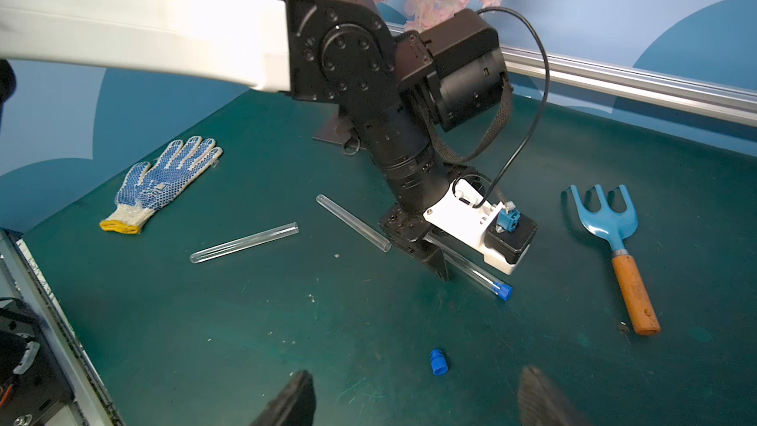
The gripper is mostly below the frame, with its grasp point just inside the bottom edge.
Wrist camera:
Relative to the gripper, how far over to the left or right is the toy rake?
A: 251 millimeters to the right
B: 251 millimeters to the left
A: 251 millimeters to the right
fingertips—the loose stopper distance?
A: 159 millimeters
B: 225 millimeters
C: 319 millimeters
B: 225 millimeters
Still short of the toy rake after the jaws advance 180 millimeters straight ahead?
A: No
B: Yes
B: Yes
